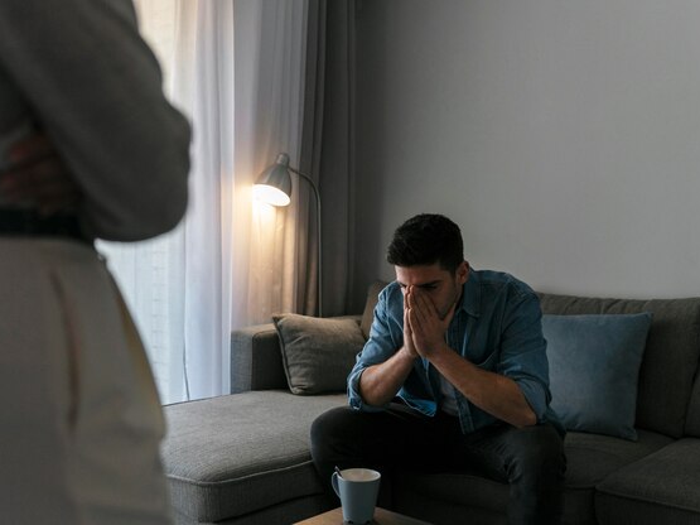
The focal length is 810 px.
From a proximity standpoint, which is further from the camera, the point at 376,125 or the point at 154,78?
the point at 376,125

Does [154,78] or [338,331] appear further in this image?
[338,331]

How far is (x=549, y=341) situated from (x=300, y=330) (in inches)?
35.2

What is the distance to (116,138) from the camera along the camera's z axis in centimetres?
72

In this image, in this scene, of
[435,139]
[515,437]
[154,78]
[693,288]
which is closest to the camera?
[154,78]

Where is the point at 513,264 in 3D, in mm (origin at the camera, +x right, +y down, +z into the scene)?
(657, 8, 3231)

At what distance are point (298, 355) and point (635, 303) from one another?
118cm

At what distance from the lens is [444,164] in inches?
136

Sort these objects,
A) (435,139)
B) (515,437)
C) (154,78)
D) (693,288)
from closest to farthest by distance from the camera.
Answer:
(154,78), (515,437), (693,288), (435,139)

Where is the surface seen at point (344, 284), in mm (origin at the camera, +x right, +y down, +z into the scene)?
(-23, 101, 3690)

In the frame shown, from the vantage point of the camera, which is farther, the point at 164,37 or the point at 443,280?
the point at 164,37

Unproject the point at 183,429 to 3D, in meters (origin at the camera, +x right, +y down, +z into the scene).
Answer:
(-0.48, 0.49, 2.35)

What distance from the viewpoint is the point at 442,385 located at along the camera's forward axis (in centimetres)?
224

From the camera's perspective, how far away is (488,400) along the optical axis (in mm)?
1981

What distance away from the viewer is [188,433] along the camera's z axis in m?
2.31

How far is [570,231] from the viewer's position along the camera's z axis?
3.07 metres

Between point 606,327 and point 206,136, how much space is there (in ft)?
5.52

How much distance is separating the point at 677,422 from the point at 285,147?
1.90 metres

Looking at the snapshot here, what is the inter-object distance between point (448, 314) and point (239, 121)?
60.8 inches

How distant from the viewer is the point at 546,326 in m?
2.66

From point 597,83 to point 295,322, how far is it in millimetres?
1427

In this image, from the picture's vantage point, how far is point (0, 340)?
70cm

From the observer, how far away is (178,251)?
3.11 metres
